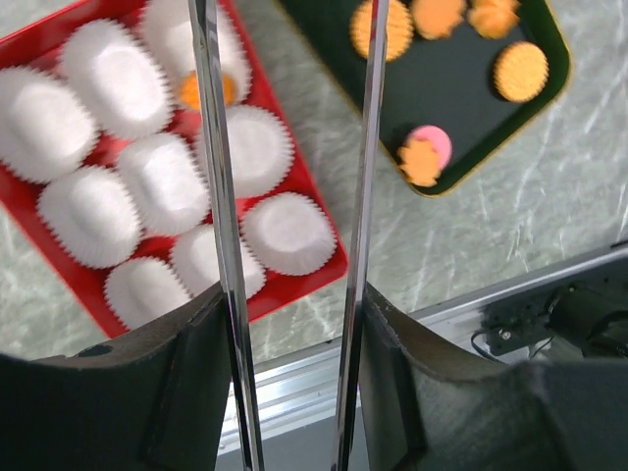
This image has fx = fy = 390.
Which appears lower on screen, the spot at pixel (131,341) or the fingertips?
The spot at pixel (131,341)
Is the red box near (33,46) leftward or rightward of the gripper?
Left
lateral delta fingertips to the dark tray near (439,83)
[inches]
Right 4.5 in
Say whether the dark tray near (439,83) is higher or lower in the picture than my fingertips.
Higher
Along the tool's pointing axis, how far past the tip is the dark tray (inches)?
About 9.6 in
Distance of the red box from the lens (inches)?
About 10.0 in
